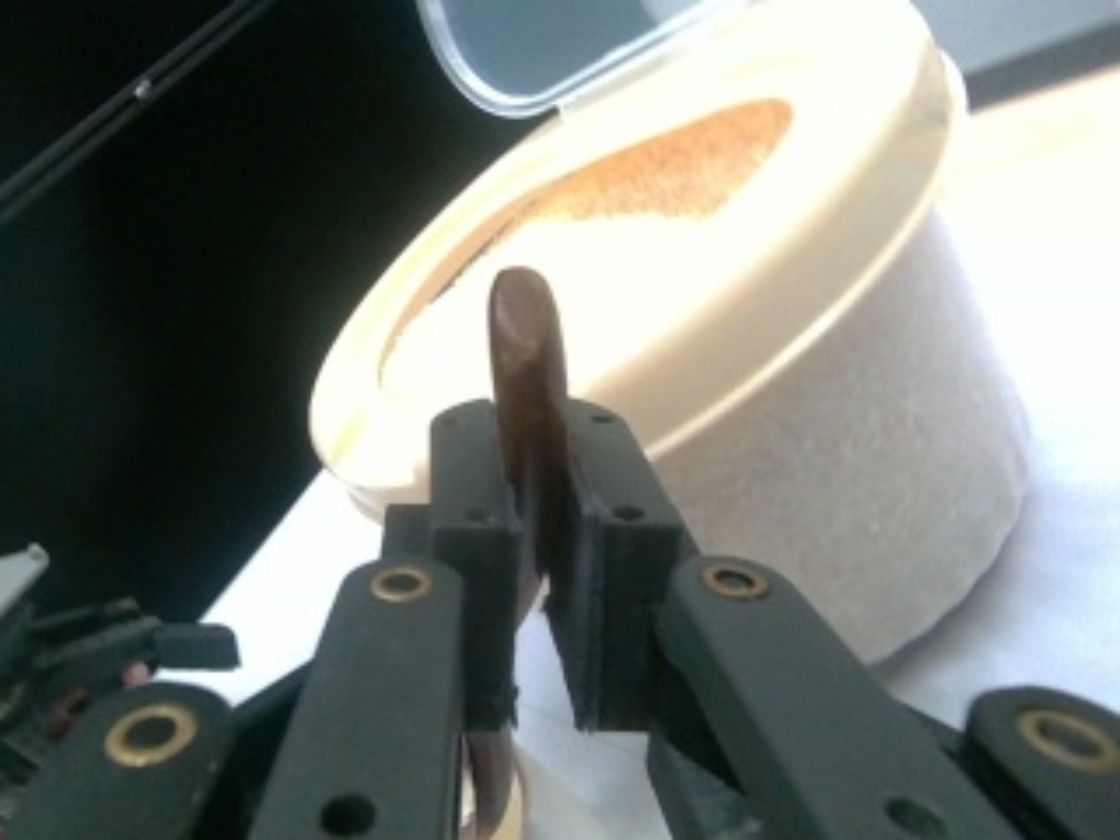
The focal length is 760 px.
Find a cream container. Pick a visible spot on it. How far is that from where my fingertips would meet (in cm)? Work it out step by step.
Where the fingertips would meet: pixel (513, 477), depth ≈ 11.2 cm
Cream container: pixel (778, 152), depth ≈ 16.4 cm
Forward = object depth − fingertip depth = 16.4 − 11.2 = 5.2 cm
Right of the fingertips ≈ 6.2 cm
Down from the fingertips ≈ -6.7 cm
Distance = √(forward² + right² + down²) = √(5.2² + 6.2² + (-6.7)²) = 10.5 cm
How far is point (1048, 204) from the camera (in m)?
0.30
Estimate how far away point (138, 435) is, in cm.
118.5
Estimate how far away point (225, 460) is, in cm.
126.9
